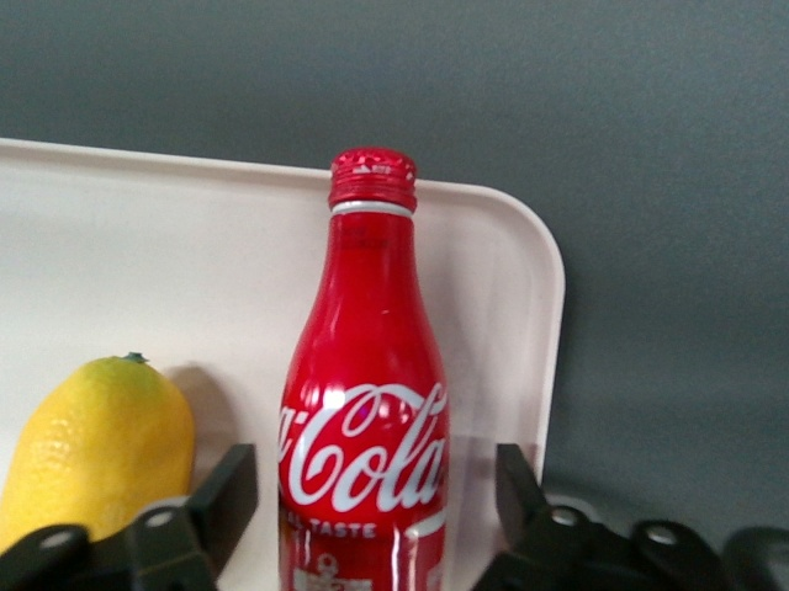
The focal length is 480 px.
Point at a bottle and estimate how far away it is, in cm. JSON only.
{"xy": [365, 409], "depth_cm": 12.5}
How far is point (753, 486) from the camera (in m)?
0.163
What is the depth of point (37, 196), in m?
0.208
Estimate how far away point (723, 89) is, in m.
0.183
